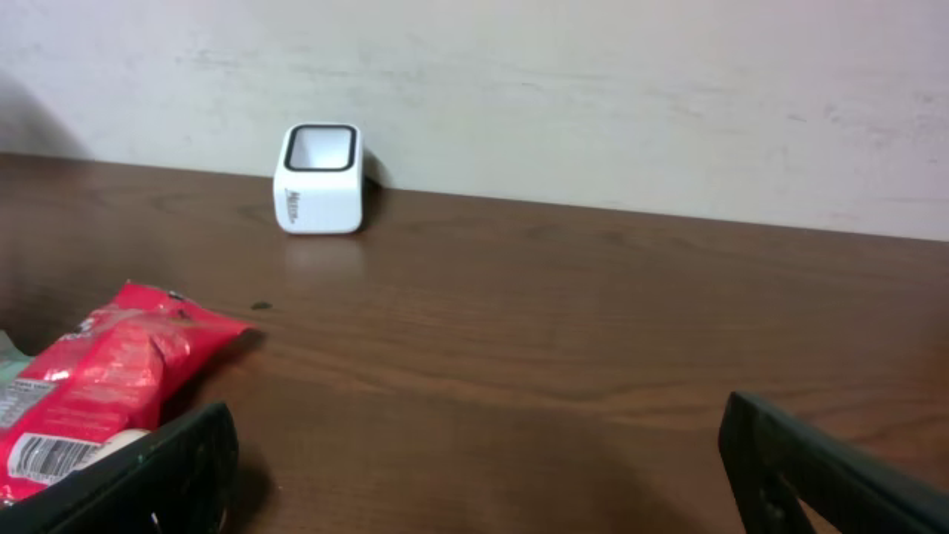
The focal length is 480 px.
hmm, the red stick packet... left of my hand or right?
Answer: Left.
Along the hand's own axes, what displacement gets it to the black barcode? Report lengths in centimeters.
Answer: Left 20.8 centimetres / down 11.2 centimetres / forward 9.9 centimetres.
How far must the jaws travel forward to reach the level of the red stick packet? Report lengths in centimeters.
Answer: 14.1 centimetres.
